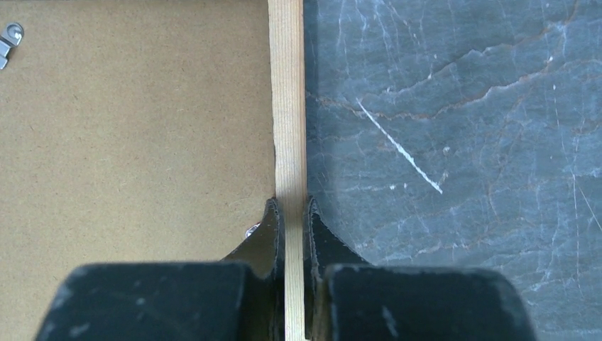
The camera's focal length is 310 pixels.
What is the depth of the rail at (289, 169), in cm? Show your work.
Physical size ≈ 1.6 cm
Edge pixels: (274, 170), (306, 169)
Size in the image = √((306 - 274)² + (170 - 169)²) = 32 px
Depth = focal length × physical size / size in the image = 310 × 1.6 / 32 = 15.5 cm
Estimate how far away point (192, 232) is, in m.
0.162
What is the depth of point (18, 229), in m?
0.156
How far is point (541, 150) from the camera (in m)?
0.166
